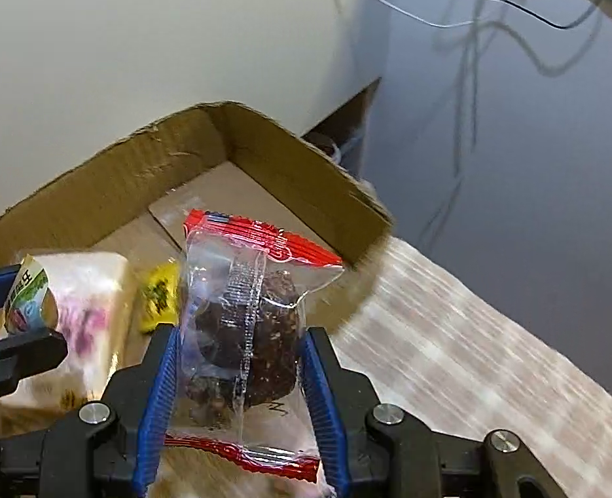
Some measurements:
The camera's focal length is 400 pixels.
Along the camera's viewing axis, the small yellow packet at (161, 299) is 9 inches out.
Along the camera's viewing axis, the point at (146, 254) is 10 inches out.
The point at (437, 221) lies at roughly 30 inches from the camera.
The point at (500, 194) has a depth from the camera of 25 inches.
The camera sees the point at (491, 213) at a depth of 26 inches.
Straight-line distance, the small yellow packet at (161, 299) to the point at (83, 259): 2 inches.
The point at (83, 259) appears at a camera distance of 9 inches.
